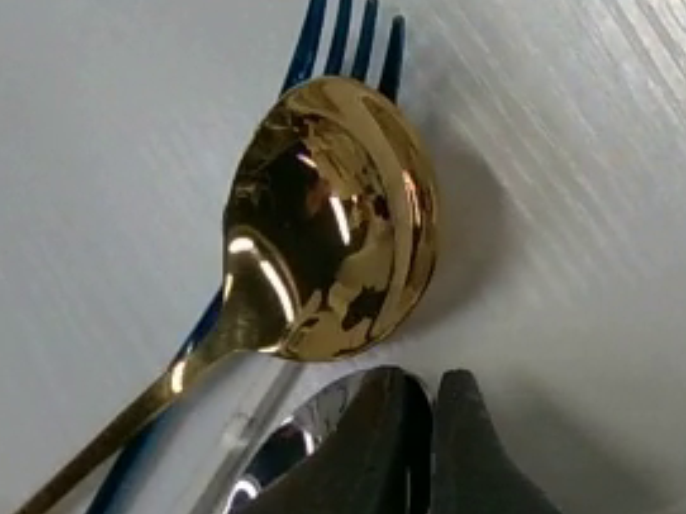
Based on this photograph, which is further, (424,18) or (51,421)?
(51,421)

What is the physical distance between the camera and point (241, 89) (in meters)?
0.18

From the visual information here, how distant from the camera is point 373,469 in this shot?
0.10 meters

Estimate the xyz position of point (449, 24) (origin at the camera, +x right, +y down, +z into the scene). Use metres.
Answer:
(0.018, -0.038, 0.162)

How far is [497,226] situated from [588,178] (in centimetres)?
1.7

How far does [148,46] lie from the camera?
18.9 centimetres

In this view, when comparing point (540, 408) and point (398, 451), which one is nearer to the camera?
point (398, 451)

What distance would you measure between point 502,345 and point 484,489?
6.9 cm

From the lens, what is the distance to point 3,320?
0.686ft

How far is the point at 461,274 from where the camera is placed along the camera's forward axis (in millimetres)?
163

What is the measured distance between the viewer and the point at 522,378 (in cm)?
16.0

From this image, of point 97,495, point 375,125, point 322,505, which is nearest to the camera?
point 322,505

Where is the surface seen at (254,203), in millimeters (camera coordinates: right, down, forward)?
(-13, -8, 149)

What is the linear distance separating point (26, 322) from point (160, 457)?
4.0 centimetres

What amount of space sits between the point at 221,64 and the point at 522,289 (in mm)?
68

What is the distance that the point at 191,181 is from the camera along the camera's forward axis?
18.7 centimetres

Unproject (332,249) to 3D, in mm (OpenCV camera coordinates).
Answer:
(-1, -1, 145)

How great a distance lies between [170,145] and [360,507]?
111 millimetres

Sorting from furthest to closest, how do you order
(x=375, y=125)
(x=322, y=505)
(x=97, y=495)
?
(x=97, y=495) → (x=375, y=125) → (x=322, y=505)

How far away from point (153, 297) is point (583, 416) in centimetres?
8.4

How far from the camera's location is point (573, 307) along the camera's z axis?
0.15m

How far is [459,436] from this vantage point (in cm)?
11.1
